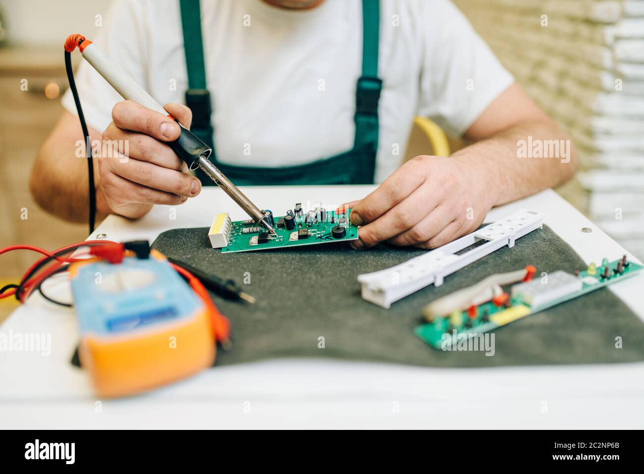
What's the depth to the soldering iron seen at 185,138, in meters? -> Estimated at 0.576 m.
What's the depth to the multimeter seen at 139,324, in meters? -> Estimated at 0.431 m.
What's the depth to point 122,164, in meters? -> Estimated at 0.593 m.
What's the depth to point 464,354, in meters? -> Estimated at 0.437 m.
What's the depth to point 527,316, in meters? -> Estimated at 0.465 m.
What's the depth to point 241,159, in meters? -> Estimated at 0.820 m.
